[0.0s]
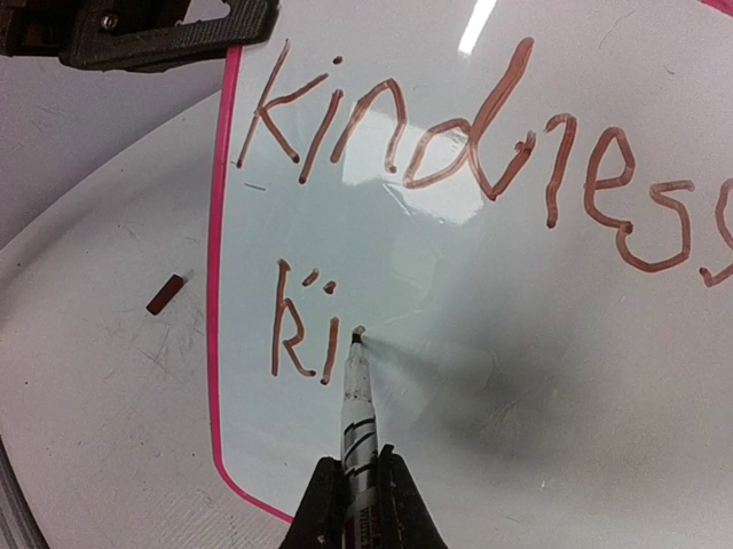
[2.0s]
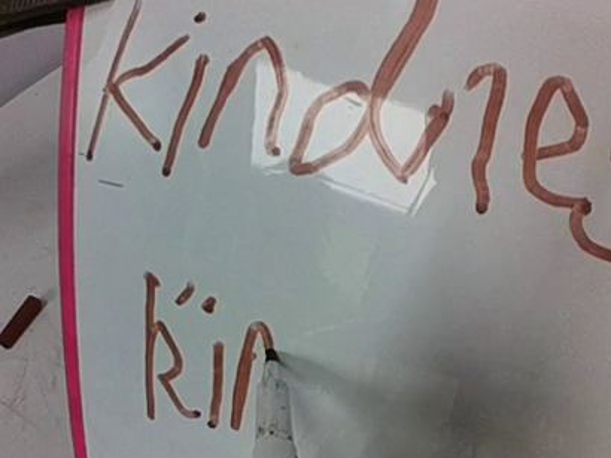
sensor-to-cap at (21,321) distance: 31.6 centimeters.
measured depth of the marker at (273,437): 10.6 centimeters.
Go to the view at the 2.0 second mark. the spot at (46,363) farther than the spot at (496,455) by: 17.5 centimeters.
